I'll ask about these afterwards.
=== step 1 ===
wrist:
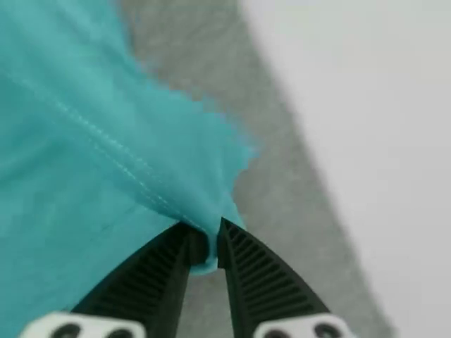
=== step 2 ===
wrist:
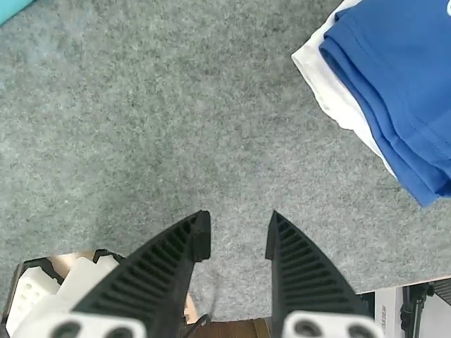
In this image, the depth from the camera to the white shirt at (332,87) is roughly 0.22 m.
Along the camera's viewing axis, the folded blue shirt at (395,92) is 0.20 m out.
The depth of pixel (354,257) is 0.28 m.
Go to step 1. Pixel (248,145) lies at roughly 0.26 m from the camera.
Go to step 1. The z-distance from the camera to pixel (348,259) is 0.38 m.
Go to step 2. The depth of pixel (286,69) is 0.23 m.
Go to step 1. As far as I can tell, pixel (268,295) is 0.09 m from the camera.
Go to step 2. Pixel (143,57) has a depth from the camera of 0.22 m.
